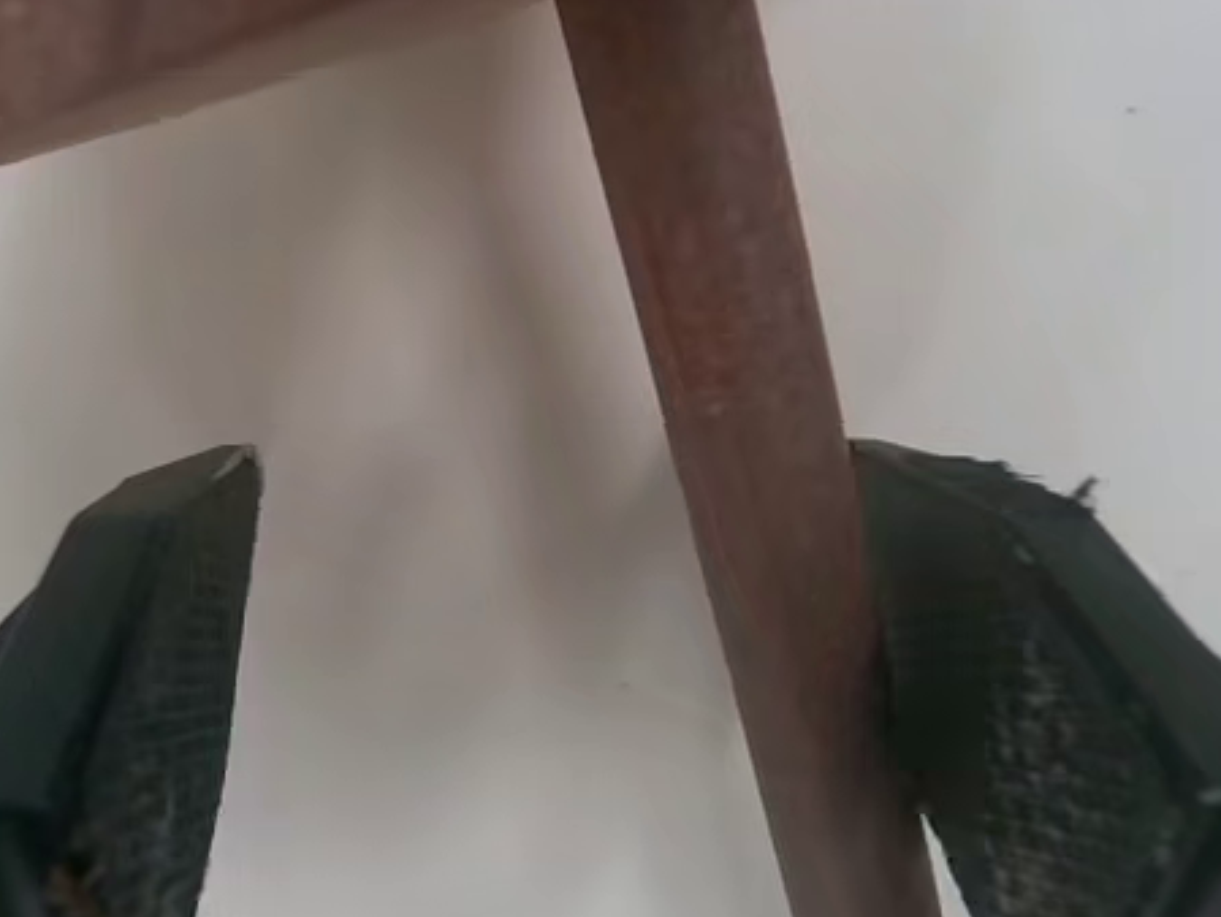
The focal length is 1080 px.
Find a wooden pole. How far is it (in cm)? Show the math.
Pixel: (736, 546)
Edge pixels: (689, 514), (853, 478)
Size in the image = sqrt((853 - 689)^2 + (514 - 478)^2) = 168 px
True size: about 1.3 cm
Depth = focal length * true size / size in the image = 1080 * 1.3 / 168 = 8.4 cm
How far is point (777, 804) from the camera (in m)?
0.089
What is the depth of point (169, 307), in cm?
11.6
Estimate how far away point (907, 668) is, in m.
0.084
